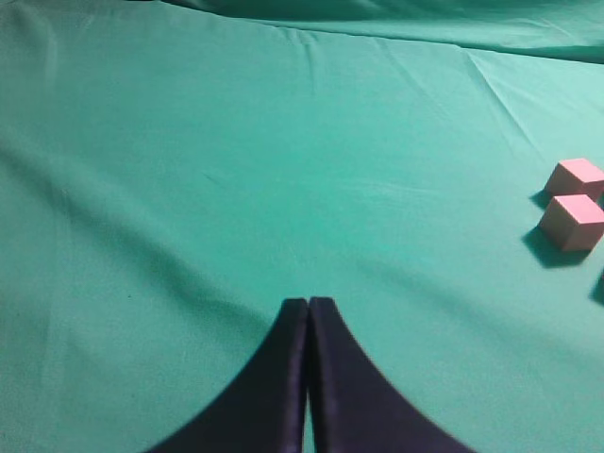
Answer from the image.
what depth is the surface at <256, 28> at About 556 mm.
what depth is the surface at <242, 316> at About 248 mm.
what depth is the surface at <314, 254> at About 288 mm.
what depth is the surface at <103, 191> at About 316 mm.
